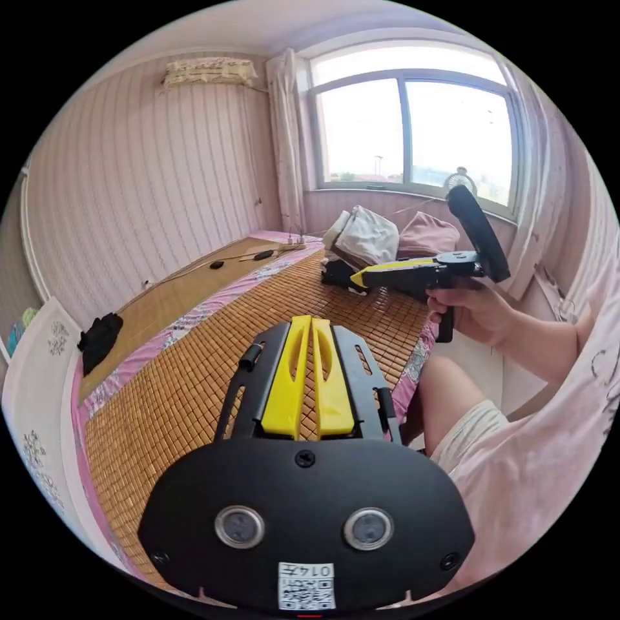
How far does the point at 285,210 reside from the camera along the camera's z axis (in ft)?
6.75

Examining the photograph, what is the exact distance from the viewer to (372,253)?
70.0 cm

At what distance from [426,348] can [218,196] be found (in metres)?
2.22

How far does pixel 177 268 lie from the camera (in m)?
1.50

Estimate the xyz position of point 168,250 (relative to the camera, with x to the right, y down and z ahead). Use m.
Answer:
(-1.397, -0.640, 1.371)

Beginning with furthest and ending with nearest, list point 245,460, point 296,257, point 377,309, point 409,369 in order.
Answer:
point 296,257 → point 377,309 → point 409,369 → point 245,460

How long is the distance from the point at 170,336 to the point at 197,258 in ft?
3.79

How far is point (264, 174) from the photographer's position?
5.775ft

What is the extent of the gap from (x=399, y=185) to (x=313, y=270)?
141.5 cm

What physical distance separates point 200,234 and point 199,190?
1.527 ft

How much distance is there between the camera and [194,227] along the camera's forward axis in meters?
1.48

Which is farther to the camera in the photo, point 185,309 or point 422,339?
point 185,309

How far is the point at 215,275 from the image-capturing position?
4.218 ft

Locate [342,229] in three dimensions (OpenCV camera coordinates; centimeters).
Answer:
(13.6, -39.4, 76.4)

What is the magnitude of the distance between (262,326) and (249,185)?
184.8 cm

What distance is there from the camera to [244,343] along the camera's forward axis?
0.77m

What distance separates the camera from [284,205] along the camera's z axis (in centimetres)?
201.8

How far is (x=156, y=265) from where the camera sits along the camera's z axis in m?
1.32

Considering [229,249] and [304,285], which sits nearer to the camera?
[304,285]

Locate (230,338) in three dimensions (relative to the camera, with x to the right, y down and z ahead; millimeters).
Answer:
(-386, 100, 801)

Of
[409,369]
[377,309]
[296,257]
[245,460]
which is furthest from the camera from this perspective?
[296,257]

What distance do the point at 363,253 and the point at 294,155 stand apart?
1.84 m

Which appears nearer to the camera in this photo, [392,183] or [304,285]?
[304,285]
